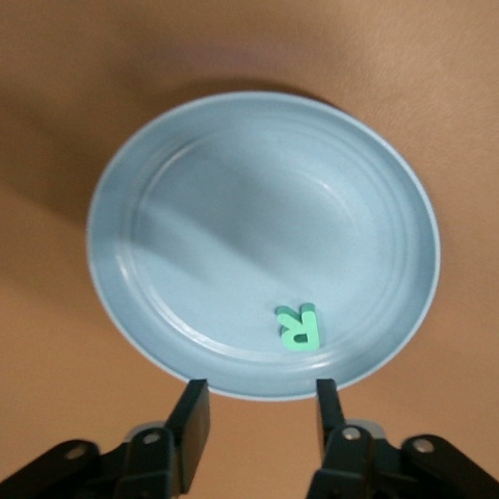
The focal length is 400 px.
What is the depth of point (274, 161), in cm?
21.2
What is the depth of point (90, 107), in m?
0.208
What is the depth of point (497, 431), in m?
0.312
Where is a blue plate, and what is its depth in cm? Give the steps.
Pixel: (263, 246)
Endpoints: (87, 246), (439, 246)
Apparent size = 439 - 87 = 352 px
True size ≈ 19.0 cm
Depth = focal length · true size / apparent size = 400 · 19.0 / 352 = 21.6 cm
